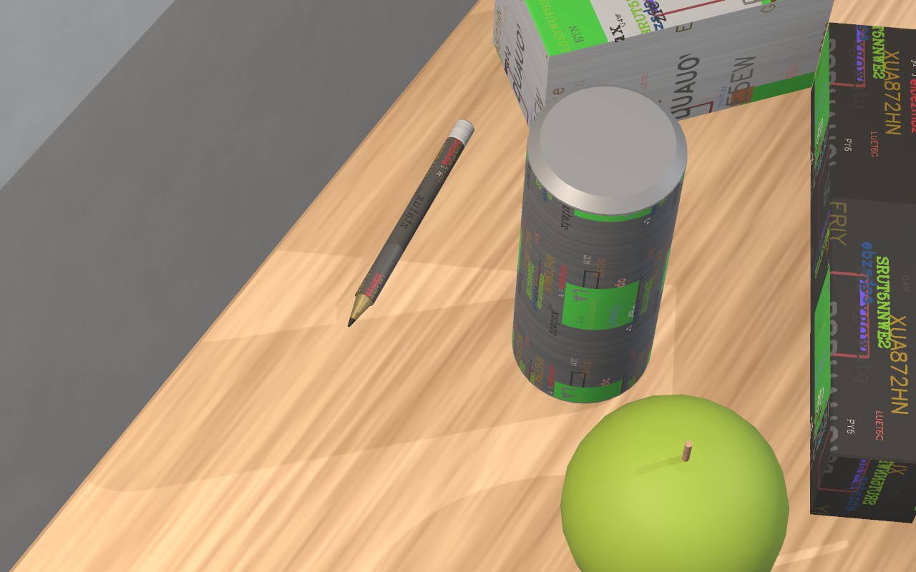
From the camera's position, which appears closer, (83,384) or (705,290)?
(705,290)

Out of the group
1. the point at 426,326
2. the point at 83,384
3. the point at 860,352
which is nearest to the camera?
the point at 860,352

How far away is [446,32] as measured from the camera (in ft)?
5.615

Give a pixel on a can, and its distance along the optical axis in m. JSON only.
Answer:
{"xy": [595, 239], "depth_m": 0.704}

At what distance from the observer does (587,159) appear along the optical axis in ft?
2.288

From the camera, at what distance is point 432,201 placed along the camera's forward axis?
84.5cm

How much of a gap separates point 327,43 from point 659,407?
2.709ft

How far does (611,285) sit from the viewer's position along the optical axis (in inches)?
28.66

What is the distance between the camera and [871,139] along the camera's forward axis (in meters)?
0.812

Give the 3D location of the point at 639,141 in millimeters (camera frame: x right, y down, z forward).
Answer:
(60, -47, 702)

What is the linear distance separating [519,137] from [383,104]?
80.6 centimetres

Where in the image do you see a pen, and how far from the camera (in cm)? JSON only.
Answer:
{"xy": [411, 219], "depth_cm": 83.6}

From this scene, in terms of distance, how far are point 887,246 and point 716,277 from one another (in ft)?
0.246

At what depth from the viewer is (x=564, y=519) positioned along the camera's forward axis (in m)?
0.732

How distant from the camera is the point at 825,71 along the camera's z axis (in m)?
0.841

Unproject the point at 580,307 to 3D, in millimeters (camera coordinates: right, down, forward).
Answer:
(43, 7, 740)

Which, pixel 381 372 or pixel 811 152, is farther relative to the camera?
pixel 811 152

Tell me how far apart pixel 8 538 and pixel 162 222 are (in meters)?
0.239

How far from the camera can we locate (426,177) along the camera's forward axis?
0.847 m
